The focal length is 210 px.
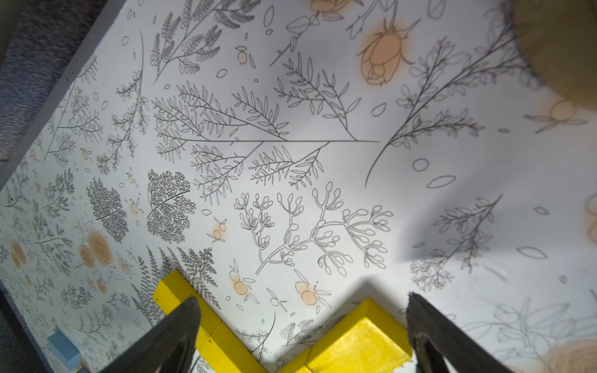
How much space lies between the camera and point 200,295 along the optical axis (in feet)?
0.622

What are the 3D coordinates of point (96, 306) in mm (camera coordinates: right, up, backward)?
(-281, -151, -286)

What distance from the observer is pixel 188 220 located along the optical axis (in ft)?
0.563

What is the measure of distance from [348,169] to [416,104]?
0.136ft

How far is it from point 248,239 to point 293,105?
92 mm

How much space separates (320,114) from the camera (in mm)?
112

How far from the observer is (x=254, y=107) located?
0.125m

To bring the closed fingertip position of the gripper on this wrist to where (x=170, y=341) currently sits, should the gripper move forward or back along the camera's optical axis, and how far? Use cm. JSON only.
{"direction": "back", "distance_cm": 1.8}

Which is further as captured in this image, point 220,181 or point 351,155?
point 220,181

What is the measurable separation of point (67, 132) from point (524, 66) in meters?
0.343

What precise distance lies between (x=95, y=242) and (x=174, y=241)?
14.0 cm

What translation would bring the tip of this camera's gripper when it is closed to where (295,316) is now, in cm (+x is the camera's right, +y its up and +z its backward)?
(-0.5, -3.7, -5.7)

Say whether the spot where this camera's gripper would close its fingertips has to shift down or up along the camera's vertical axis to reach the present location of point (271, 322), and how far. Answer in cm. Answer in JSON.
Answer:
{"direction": "down", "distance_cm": 4.7}

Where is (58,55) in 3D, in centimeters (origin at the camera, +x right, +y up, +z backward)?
(-23.9, 12.2, -20.6)

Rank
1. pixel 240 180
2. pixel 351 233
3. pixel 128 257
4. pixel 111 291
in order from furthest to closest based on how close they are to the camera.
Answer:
pixel 111 291
pixel 128 257
pixel 240 180
pixel 351 233

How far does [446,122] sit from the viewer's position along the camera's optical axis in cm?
9.2

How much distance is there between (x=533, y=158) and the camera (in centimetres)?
8.4

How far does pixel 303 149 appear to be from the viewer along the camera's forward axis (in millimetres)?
120

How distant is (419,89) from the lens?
0.093 m

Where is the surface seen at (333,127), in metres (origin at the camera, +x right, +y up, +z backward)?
(0.017, 0.029, -0.111)

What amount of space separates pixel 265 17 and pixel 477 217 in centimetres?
14.0

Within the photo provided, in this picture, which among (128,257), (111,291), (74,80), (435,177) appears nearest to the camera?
(435,177)

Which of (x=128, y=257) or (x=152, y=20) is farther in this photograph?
(x=128, y=257)

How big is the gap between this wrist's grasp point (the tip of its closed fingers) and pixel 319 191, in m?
0.057

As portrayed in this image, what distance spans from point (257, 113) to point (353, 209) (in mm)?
77

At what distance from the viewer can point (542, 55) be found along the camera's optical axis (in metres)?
0.075

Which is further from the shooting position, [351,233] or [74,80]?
[74,80]
